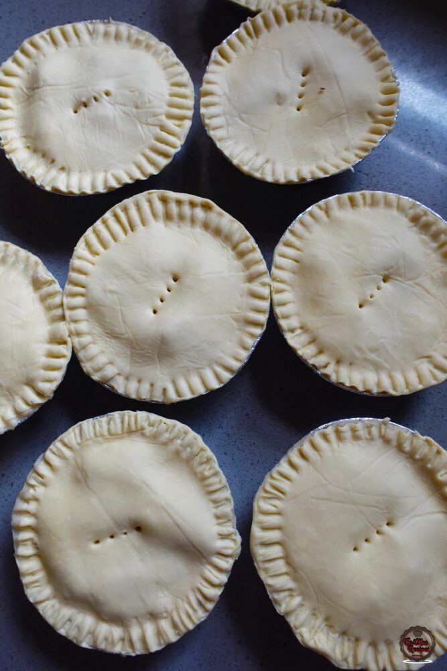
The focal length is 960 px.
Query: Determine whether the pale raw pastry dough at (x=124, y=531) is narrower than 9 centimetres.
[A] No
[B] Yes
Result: A
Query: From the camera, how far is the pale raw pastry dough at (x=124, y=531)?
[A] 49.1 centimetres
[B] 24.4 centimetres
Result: A
